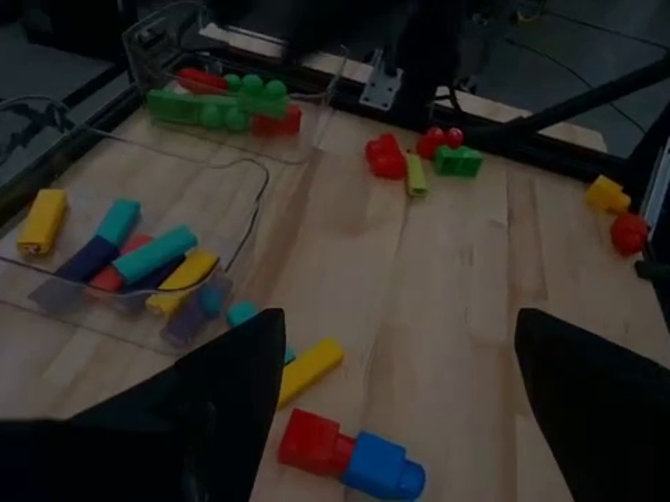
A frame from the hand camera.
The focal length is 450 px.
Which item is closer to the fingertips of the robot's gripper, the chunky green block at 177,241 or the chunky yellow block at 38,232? the chunky green block
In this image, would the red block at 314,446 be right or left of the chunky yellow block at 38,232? right
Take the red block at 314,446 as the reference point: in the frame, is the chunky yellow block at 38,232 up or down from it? up
